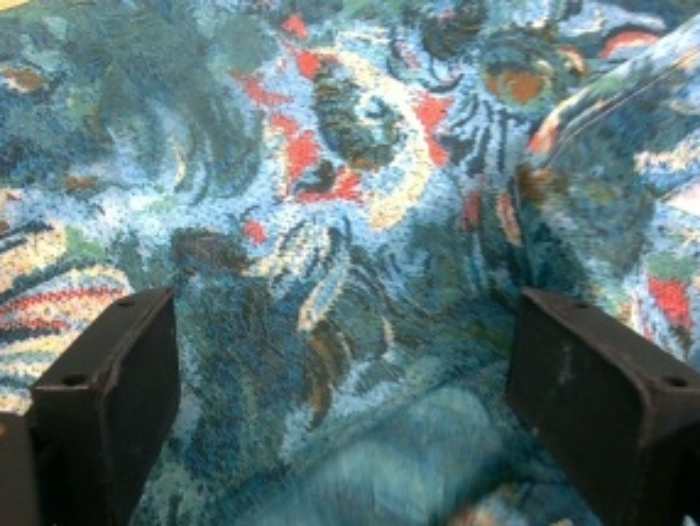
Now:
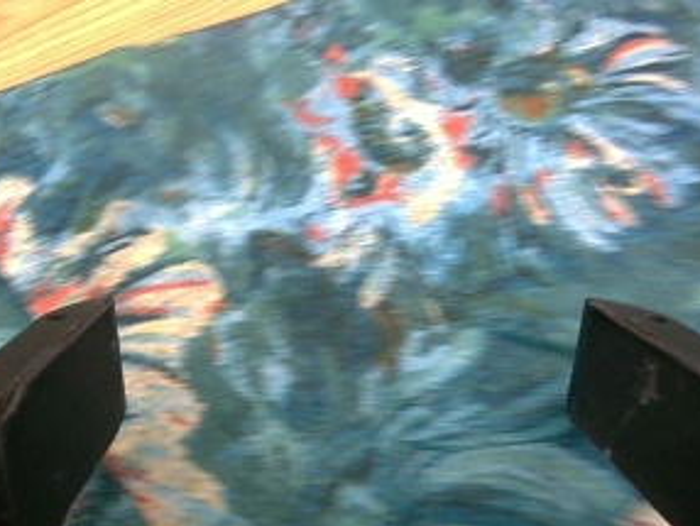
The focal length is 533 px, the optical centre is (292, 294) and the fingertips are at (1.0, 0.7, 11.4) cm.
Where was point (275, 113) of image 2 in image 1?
[222, 86]
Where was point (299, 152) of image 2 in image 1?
[247, 134]
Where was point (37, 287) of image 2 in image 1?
out of view
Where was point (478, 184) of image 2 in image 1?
[452, 187]
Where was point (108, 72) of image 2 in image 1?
[14, 24]
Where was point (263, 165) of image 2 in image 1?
[200, 147]
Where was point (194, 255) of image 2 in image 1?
[102, 258]
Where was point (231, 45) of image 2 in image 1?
[173, 2]
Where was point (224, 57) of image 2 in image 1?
[163, 16]
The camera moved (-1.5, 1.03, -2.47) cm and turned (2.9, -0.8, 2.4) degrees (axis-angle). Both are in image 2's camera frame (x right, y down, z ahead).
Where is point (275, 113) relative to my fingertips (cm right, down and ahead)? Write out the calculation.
Same point in image 1: (222, 86)
Lens distortion: small
With the camera's turn undone = (222, 86) rotated by (-2.9, 0.8, -2.4) degrees = (223, 120)
Disparity in x = 223 - 275 = -52 px
Pixels from centre = 223 - 292 = -69 px
Depth = (focal length × move right - pixels from centre × move ahead) / disparity = (533 × (-1.5) - (-69) × (-2.47)) / (-52) = (-799.5 - 170.43) / (-52) = -969.93 / (-52) = 18.7 cm
Right of the camera = (x - centre x) × depth / focal length = (275 - 292) × 18.7 / 533 = -0.6 cm
Down from the camera = (y - centre y) × depth / focal length = (113 - 294) × 18.7 / 533 = -6.4 cm
Offset = (right, down, depth) - fingertips = (-0.6, -6.4, 18.7) - (1.0, 0.7, 11.4) = (-1.6, -7.1, 7.3) cm
If I closed now, would that point be between the fingertips? no
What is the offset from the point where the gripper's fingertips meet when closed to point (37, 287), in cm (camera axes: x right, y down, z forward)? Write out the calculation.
Same point in image 1: out of view, so can't triangulate
Estimated depth ≈ 14.3 cm
Right of the camera = (x - centre x) × depth / focal length = (37 - 292) × 14.3 / 533 = -6.8 cm
Down from the camera = (y - centre y) × depth / focal length = (287 - 294) × 14.3 / 533 = -0.2 cm
Offset = (right, down, depth) - fingertips = (-6.8, -0.2, 14.3) - (1.0, 0.7, 11.4) = (-7.8, -0.9, 2.9) cm
If I closed now, would that point be between the fingertips? no
